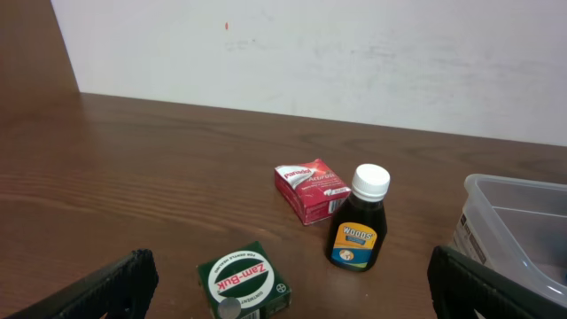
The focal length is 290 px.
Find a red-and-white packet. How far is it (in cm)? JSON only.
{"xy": [314, 190], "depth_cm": 34.3}
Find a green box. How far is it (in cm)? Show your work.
Position in the image: (243, 283)
Opposite edges: (209, 301), (277, 272)
Span in pixels = sqrt((277 - 209)**2 + (301 - 272)**2) = 74 px
Actual span ~ 6.1 cm
Depth = focal length * actual span / span in pixels = 290 * 6.1 / 74 = 23.9 cm
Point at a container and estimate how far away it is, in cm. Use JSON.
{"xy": [532, 227], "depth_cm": 29.5}
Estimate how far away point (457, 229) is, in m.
0.283
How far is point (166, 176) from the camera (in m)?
0.405
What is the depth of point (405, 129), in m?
0.597
